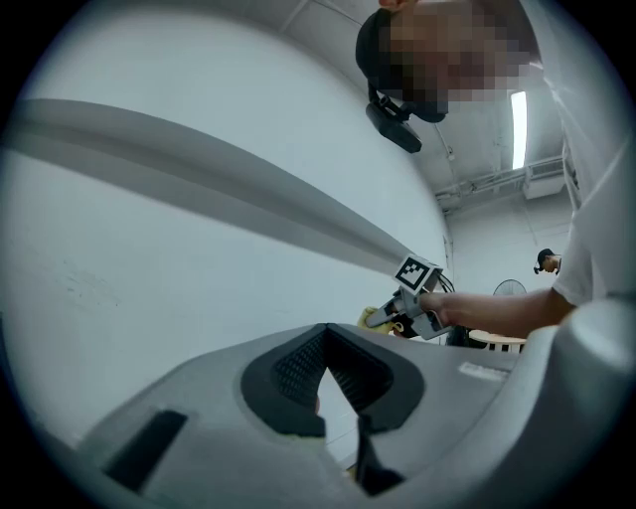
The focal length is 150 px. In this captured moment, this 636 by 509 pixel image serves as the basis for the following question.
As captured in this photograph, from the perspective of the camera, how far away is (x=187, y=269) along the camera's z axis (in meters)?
0.35

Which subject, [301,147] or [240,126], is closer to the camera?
[240,126]

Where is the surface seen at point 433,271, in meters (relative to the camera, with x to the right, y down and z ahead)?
(0.222, 0.035, 0.250)

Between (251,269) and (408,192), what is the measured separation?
1397 mm

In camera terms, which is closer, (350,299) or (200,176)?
(200,176)

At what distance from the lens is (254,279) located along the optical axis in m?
0.47

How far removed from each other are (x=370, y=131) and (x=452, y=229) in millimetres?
3242

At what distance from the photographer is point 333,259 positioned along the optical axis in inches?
27.54

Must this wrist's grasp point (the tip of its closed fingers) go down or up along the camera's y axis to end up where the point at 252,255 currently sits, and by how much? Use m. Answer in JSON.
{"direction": "up", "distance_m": 0.046}

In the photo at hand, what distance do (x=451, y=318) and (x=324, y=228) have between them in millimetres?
586

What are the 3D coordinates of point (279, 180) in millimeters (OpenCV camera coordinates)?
(-132, -244, 460)

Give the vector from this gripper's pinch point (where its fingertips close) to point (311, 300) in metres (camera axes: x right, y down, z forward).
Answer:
(-0.040, 0.137, 0.479)

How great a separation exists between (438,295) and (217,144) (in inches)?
25.59

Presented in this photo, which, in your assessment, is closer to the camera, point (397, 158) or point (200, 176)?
point (200, 176)

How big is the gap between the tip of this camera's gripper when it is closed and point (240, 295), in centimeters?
41.8

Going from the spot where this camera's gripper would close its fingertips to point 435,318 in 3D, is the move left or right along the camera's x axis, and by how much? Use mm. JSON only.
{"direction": "right", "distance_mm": 217}

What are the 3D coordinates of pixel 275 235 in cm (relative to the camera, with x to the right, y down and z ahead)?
(-16.3, -7.0, 54.3)

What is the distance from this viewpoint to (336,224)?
72.1cm

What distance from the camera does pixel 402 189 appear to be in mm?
1083

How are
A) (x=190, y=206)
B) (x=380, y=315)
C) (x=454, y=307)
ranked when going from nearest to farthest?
1. (x=454, y=307)
2. (x=380, y=315)
3. (x=190, y=206)

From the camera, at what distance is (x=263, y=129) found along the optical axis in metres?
0.38

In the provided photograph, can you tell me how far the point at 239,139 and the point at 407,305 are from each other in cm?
58.0

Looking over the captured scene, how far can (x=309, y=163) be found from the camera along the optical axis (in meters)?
0.48

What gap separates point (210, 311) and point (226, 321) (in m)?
0.06

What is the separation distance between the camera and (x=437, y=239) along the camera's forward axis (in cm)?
172.5

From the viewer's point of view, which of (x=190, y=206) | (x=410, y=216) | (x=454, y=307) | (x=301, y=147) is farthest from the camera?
(x=410, y=216)

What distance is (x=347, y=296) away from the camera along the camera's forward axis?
0.72 meters
